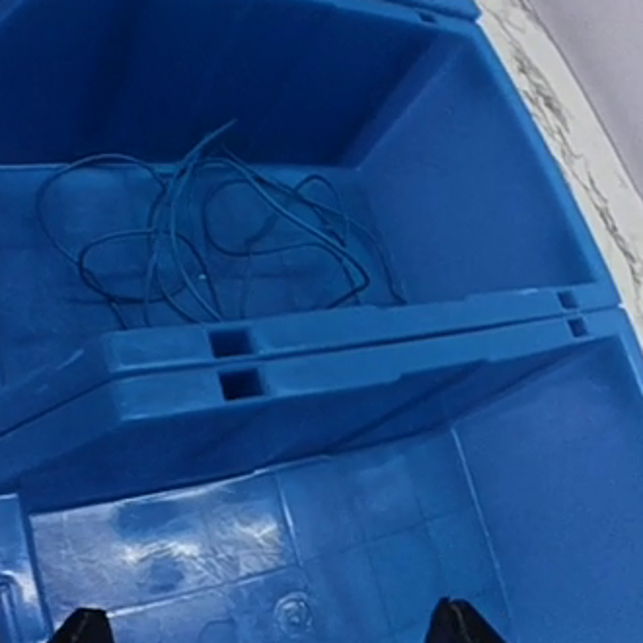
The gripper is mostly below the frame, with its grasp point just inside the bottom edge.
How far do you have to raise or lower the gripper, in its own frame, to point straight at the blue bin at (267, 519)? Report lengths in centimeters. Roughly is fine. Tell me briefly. Move 11 centimetres down.
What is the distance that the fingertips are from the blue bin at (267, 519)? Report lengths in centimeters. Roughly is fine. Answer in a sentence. The Euclidean distance from the gripper fingertips to the blue bin at (267, 519) is 17 centimetres.
